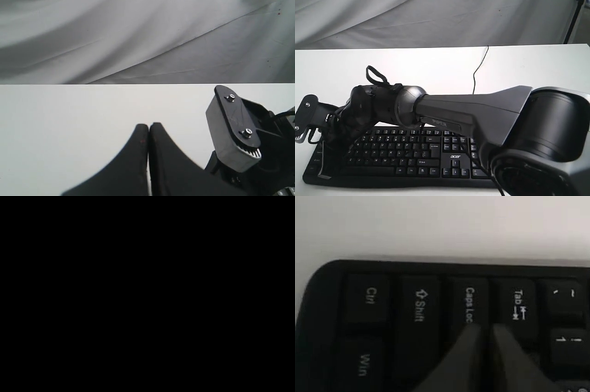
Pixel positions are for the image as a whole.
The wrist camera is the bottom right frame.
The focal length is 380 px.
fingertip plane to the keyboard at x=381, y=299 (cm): 3
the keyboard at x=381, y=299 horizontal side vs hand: left
